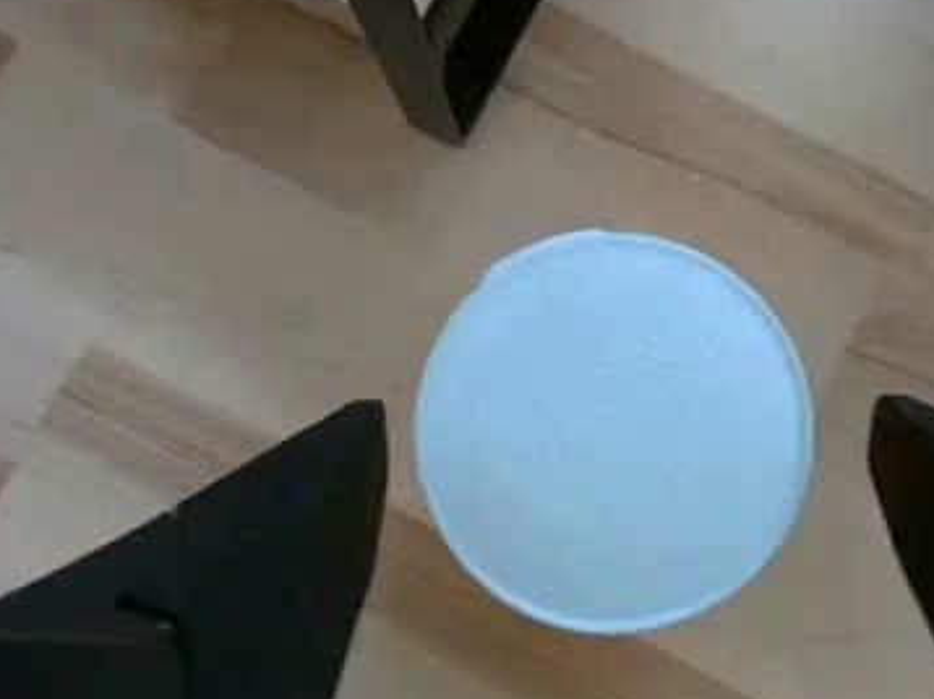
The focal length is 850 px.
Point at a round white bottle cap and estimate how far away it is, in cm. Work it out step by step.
Pixel: (614, 462)
Edge pixels: (413, 431), (815, 431)
Apparent span = 815 - 413 = 402 px
True span ≈ 4.6 cm
Distance = focal length * true span / apparent span = 850 * 4.6 / 402 = 9.7 cm
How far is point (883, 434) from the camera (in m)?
0.10
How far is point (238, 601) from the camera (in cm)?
6.7
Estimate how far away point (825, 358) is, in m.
0.16
